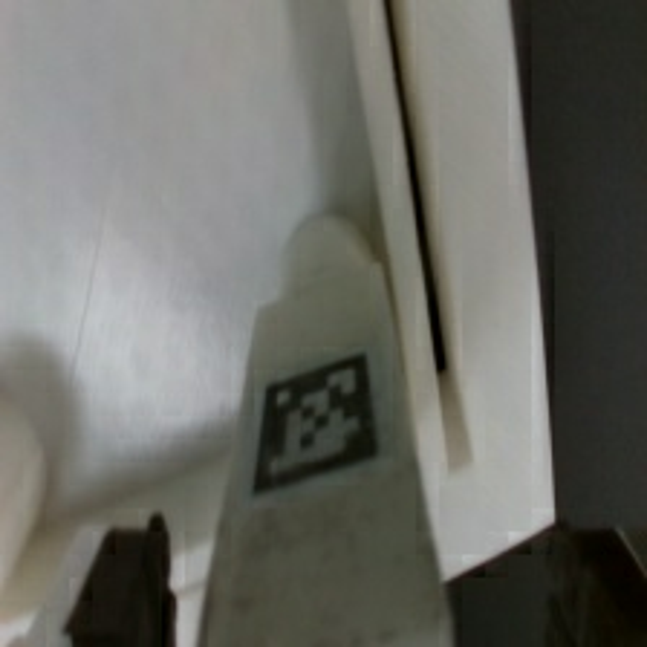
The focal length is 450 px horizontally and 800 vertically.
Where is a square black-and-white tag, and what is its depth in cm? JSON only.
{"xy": [319, 420], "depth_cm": 7.9}
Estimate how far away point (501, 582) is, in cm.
16.6
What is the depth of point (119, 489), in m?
0.15
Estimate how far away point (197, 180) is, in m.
0.13
